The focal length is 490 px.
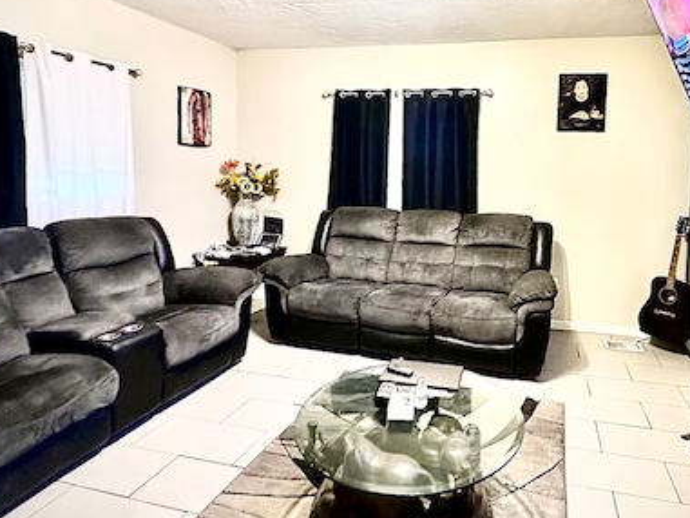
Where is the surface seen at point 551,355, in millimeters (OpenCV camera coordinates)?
(1507, 693, 3465)

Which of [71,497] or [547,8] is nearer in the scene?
[71,497]

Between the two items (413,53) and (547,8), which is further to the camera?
(413,53)

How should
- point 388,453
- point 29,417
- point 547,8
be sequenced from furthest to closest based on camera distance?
1. point 547,8
2. point 29,417
3. point 388,453

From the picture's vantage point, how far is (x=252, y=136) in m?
4.83

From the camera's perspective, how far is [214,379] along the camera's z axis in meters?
3.36

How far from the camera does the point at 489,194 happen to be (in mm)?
4039

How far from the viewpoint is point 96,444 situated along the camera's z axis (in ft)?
8.53

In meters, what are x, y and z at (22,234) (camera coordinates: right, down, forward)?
(-1.60, -0.16, 2.87)

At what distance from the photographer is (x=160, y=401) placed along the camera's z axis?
2.93 metres

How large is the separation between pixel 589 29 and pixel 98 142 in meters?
3.48

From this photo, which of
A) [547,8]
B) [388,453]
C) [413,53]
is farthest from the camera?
[413,53]

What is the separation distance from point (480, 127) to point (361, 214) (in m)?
1.26

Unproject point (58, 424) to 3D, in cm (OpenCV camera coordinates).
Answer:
(-109, 63, 232)

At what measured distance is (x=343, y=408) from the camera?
7.21ft

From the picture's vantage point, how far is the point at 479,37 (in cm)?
364

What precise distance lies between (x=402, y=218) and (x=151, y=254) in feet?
5.93

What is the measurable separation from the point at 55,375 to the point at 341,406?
117 cm

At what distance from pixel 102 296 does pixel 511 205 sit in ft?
9.65

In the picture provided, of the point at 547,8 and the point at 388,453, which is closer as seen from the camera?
the point at 388,453

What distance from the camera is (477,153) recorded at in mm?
3976

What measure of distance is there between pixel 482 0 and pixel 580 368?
2504mm

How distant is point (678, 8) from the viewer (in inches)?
68.3
